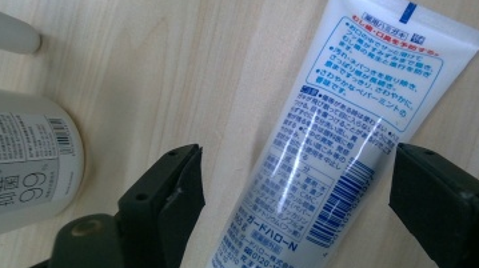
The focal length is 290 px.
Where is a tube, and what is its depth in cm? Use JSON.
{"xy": [326, 158], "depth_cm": 10.1}
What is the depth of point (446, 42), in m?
0.109
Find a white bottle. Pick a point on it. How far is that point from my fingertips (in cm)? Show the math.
Where the fingertips would meet: at (295, 160), depth ≈ 11.2 cm
White bottle: at (26, 164), depth ≈ 12.3 cm
Forward = object depth - fingertip depth = 12.3 - 11.2 = 1.1 cm
Right of the fingertips ≈ -11.4 cm
Down from the fingertips ≈ 0.2 cm
Straight-line distance = sqrt(forward^2 + right^2 + down^2) = sqrt(1.1^2 + (-11.4)^2 + 0.2^2) = 11.5 cm
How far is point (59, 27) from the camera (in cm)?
15.8
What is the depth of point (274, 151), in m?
0.107
